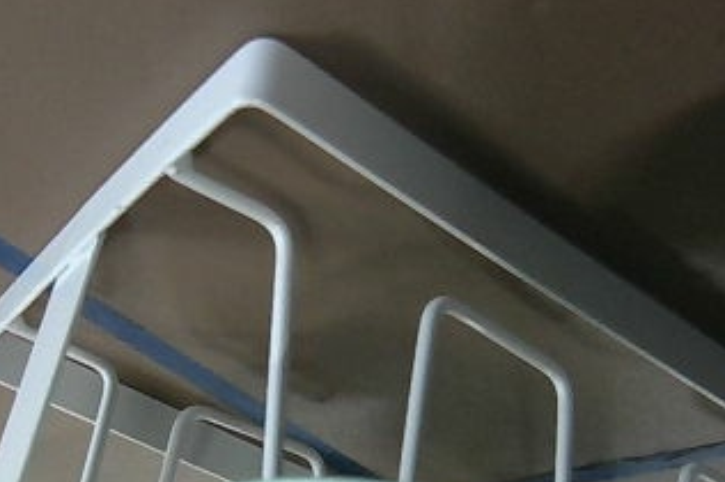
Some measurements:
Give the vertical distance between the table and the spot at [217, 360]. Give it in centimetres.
0.0 centimetres
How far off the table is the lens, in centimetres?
13.6 centimetres
